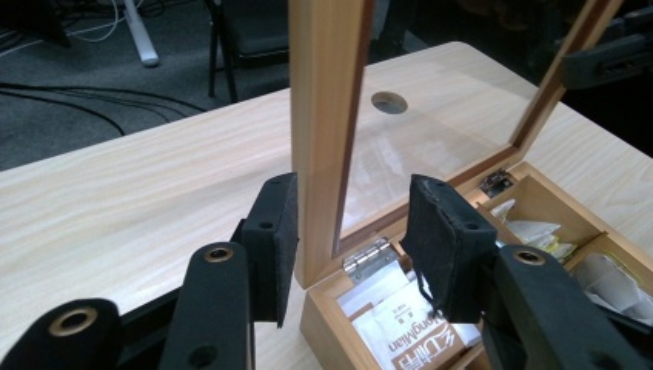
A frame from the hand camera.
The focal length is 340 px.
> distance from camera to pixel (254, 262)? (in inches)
Approx. 3.0 inches.
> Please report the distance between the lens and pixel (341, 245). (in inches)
Approx. 7.7 inches.
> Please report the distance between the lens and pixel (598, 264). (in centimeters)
Approx. 24.3 centimeters.
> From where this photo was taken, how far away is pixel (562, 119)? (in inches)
Approx. 18.4 inches.
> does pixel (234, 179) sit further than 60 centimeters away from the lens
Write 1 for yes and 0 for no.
0
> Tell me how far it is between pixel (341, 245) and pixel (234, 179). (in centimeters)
Approx. 17.9 centimeters.
